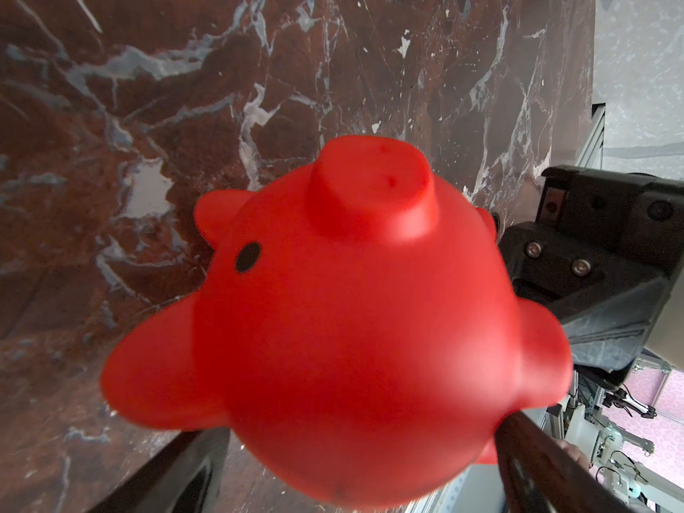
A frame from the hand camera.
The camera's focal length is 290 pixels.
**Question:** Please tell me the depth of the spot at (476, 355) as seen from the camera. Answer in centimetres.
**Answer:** About 6.5 centimetres.

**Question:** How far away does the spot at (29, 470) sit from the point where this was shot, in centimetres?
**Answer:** About 10.3 centimetres.

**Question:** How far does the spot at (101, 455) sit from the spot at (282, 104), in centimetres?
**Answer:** About 15.1 centimetres.

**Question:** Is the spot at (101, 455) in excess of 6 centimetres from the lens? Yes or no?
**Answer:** Yes.

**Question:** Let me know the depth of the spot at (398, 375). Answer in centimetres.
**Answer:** About 6.2 centimetres.

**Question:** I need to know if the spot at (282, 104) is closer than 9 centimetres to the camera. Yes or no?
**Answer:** No.

